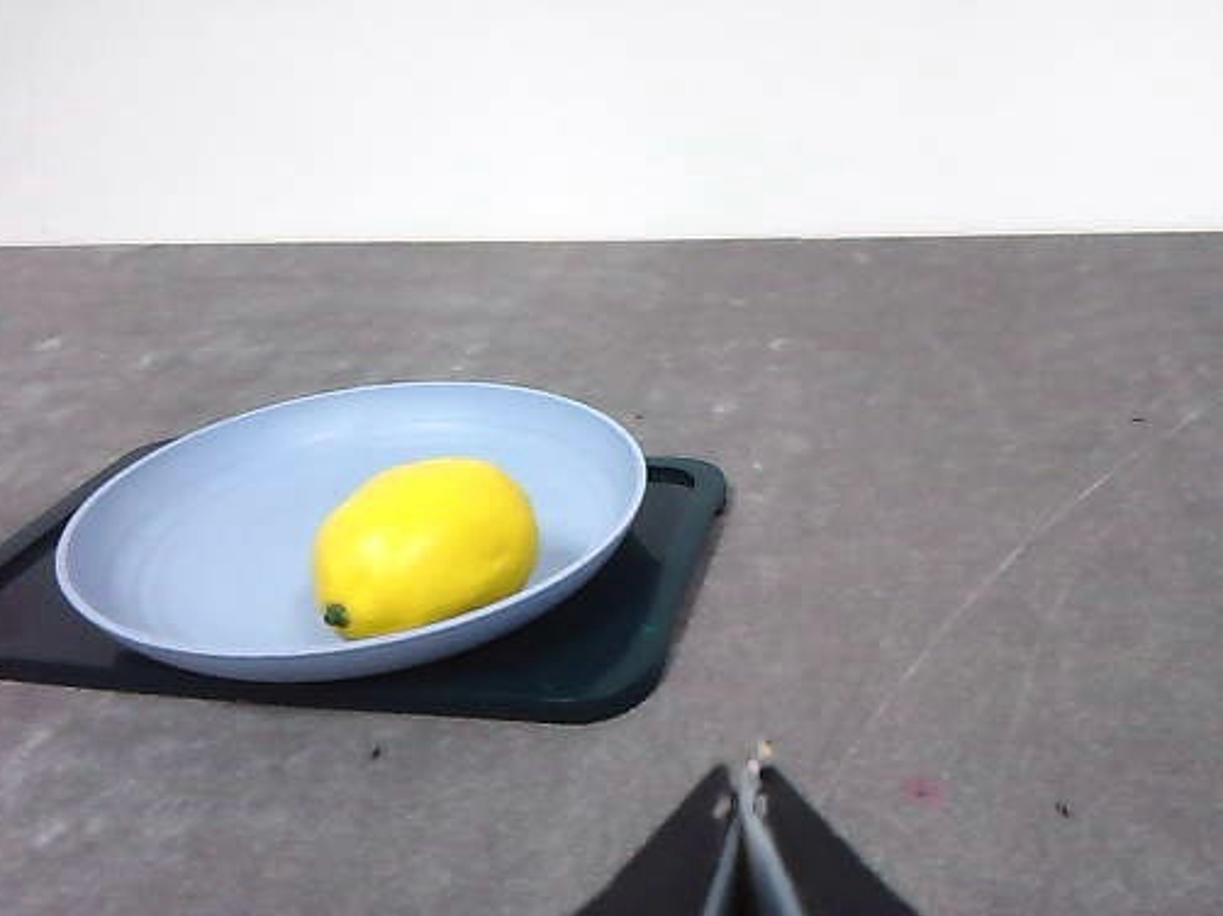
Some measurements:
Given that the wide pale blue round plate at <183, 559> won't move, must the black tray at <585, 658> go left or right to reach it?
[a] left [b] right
[a]

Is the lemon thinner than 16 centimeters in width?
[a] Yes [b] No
[a]

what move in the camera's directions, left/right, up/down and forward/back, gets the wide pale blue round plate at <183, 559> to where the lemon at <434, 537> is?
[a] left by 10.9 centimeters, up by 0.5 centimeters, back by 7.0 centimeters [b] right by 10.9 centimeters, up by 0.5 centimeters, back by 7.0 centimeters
[b]

